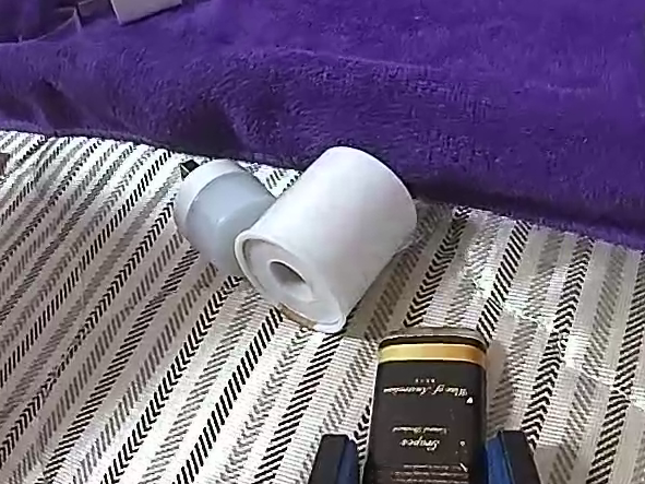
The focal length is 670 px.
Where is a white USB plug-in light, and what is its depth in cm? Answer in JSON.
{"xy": [218, 209], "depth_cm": 14.9}
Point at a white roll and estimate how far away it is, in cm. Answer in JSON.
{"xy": [327, 242], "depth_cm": 13.5}
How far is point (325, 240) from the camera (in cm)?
13.5
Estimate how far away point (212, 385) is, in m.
0.144
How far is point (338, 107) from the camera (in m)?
0.153
